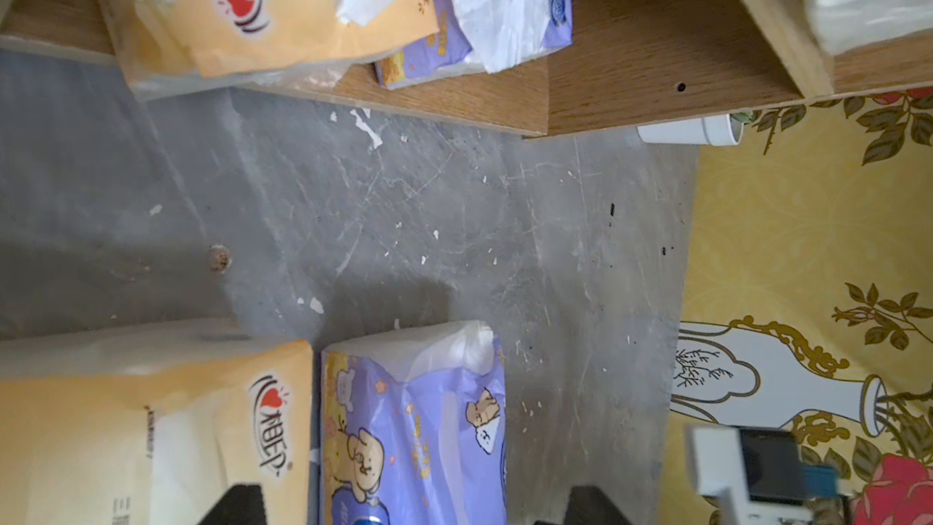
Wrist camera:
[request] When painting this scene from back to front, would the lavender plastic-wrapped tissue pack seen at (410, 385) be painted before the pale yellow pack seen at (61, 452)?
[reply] yes
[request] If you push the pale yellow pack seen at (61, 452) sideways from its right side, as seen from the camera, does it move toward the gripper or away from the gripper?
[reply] away from the gripper
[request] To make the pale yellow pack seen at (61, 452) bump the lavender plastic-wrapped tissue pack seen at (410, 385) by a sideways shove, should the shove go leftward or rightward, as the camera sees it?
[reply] rightward
